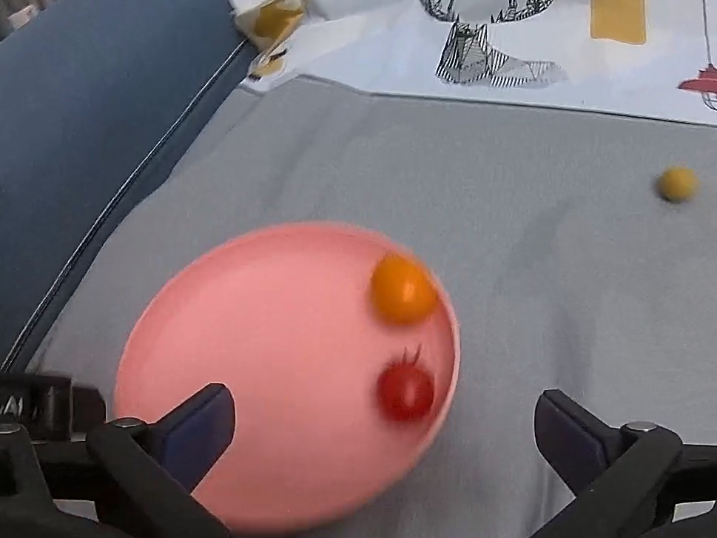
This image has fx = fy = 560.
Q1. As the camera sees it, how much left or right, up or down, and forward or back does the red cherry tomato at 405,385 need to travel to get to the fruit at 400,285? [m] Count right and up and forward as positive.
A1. [-0.001, 0.050, 0.036]

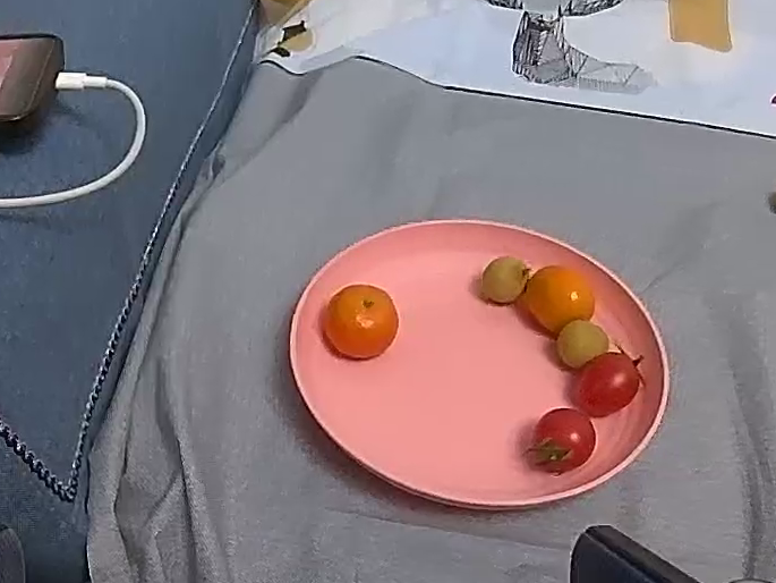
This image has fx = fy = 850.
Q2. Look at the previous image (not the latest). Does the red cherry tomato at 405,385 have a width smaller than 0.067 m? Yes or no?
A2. yes

